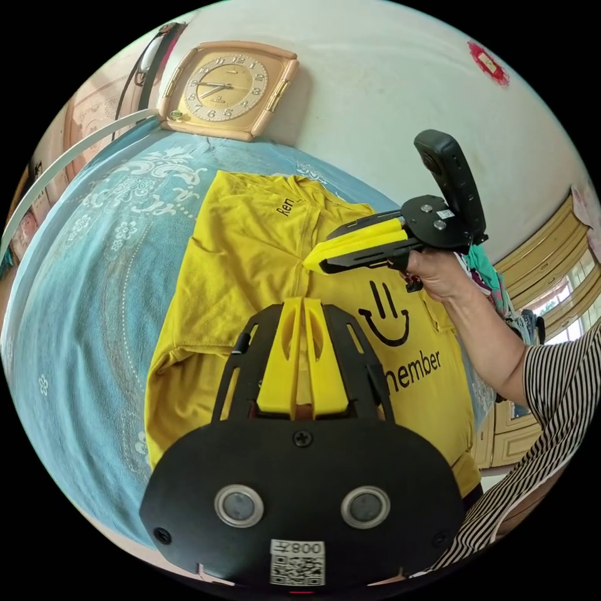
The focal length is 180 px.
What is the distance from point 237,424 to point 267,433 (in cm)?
1.1

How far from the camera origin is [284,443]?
0.148 feet

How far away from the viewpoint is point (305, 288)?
28.4cm

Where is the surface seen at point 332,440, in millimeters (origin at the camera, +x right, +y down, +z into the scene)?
(9, 43, 46)

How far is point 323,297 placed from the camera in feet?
0.972

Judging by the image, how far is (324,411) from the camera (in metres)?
0.060

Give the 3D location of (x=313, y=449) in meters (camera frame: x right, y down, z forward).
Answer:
(0.003, 0.045, 0.044)

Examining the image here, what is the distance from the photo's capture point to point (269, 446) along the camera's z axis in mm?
44

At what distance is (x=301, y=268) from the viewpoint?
0.965 feet

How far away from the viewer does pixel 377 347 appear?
1.003 feet

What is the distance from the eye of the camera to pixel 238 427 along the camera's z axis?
0.049 metres

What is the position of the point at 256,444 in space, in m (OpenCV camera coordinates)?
(-0.015, 0.045, 0.044)

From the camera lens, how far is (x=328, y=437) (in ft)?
0.153

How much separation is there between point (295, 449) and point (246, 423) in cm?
1.9
